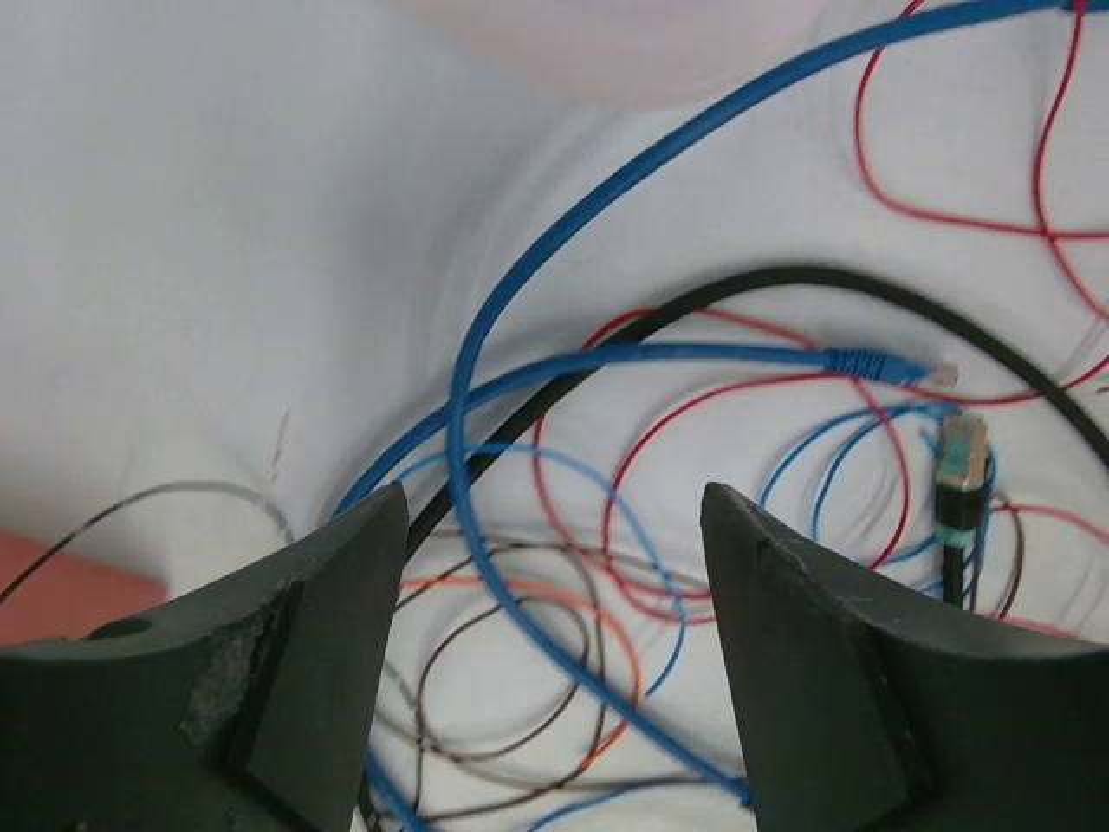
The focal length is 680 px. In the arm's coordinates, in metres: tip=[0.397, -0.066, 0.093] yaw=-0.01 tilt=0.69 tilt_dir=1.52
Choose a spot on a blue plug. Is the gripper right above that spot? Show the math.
Blue plug: at (888, 364)
Spot straight below the gripper: (547, 430)
Gap right in the picture ≈ 0.110 m
Gap up in the picture ≈ 0.021 m
Picture right, in the arm's axes = (cos(yaw), sin(yaw)) = (cos(-0.01), sin(-0.01)) = (1.000, -0.010)
Picture up, in the arm's axes = (-sin(yaw), cos(yaw)) = (0.010, 1.000)
Move = gap right * picture right + gap up * picture up = 0.110 * (1.000, -0.010) + 0.021 * (0.010, 1.000) = (0.110, 0.020) m
Goal = tip + move = (0.397, -0.066) + (0.110, 0.020) = (0.507, -0.046) m
Distance to move = sqrt(0.110^2 + 0.020^2) = 0.112 m
Lined up (within 0.02 m)? 0.112 >= 0.02, so no
